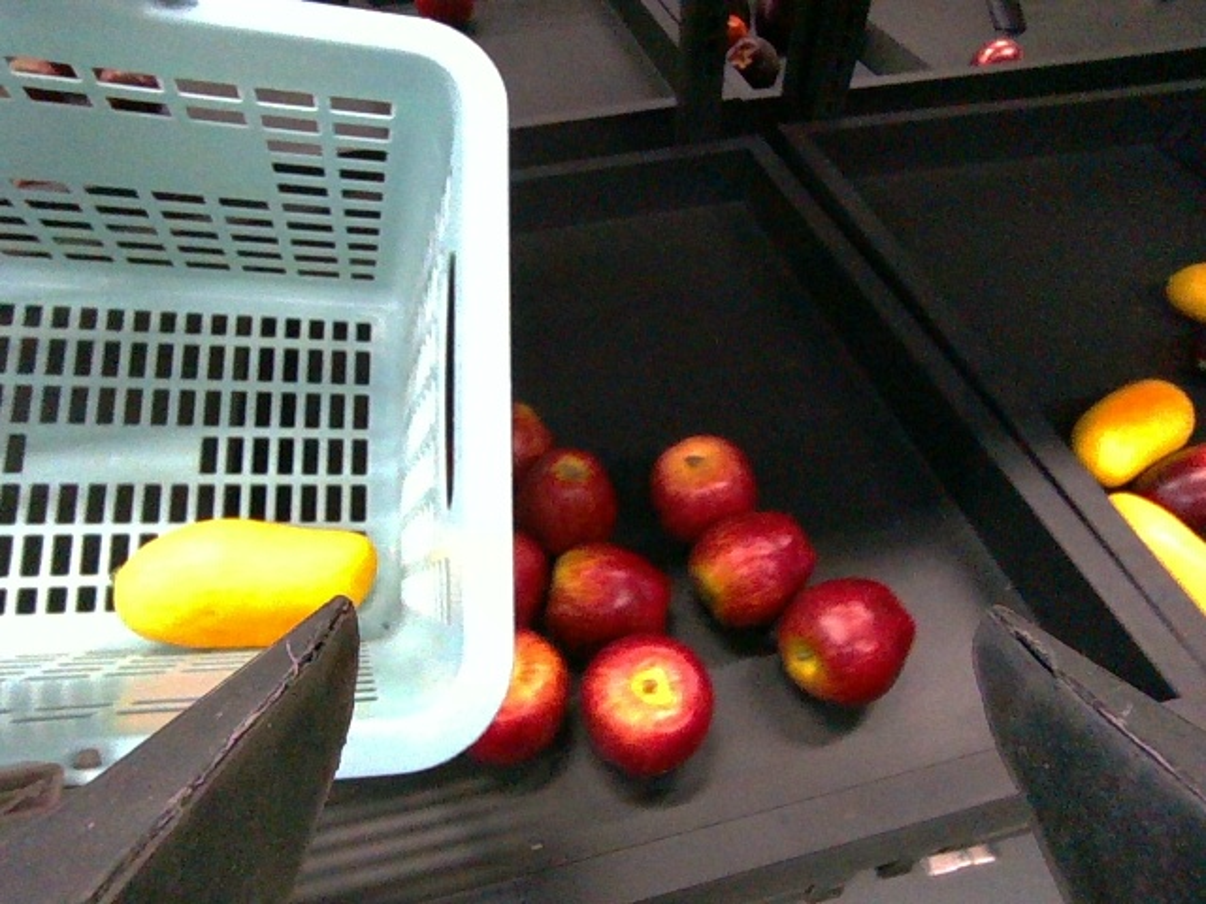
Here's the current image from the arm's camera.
(1) How wide should I open the fingers to get around the yellow mango? Roughly is fine.
Solution: Approx. 6 cm.
